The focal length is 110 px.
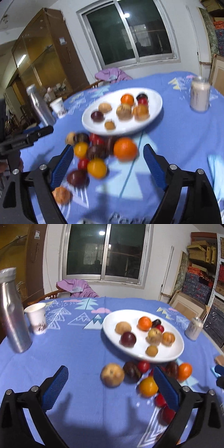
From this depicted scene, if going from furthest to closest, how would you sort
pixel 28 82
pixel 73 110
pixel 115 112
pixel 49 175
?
1. pixel 28 82
2. pixel 73 110
3. pixel 115 112
4. pixel 49 175

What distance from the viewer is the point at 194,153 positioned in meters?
0.15

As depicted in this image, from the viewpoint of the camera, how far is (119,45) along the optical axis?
133.3 cm

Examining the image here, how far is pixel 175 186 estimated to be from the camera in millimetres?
48

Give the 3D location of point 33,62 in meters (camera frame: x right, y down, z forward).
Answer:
(-1.216, -0.801, 1.196)

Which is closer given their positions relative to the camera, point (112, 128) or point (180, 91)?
point (112, 128)

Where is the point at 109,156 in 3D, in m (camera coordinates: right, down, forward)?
(-0.005, 0.097, 0.220)

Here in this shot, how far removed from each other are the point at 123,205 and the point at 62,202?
11.3 cm

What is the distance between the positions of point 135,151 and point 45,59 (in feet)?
5.17

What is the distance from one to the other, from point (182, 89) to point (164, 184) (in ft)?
1.39

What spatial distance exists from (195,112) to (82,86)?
1.46 meters

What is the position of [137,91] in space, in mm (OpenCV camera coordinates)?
(98, -81, 401)

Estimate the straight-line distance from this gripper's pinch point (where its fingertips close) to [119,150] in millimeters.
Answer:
63

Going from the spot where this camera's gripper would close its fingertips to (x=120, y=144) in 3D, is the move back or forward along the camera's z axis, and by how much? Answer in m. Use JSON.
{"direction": "forward", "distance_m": 0.063}

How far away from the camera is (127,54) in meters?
1.38

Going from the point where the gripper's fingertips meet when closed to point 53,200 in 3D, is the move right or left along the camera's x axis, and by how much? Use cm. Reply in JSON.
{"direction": "left", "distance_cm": 3.1}

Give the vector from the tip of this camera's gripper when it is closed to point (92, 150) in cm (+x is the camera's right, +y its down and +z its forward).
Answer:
(-3.7, 3.5, 7.6)

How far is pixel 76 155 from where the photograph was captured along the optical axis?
0.720ft

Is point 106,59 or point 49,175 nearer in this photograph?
point 49,175

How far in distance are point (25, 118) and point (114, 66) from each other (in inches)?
74.10

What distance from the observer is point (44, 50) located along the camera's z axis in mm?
1047

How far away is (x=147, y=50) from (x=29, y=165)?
64.50 inches

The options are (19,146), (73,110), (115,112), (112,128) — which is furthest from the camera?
(73,110)

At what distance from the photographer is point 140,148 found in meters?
0.21

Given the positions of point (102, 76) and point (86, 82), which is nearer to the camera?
point (102, 76)

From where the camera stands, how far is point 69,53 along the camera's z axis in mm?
1233

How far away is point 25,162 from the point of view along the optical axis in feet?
0.86
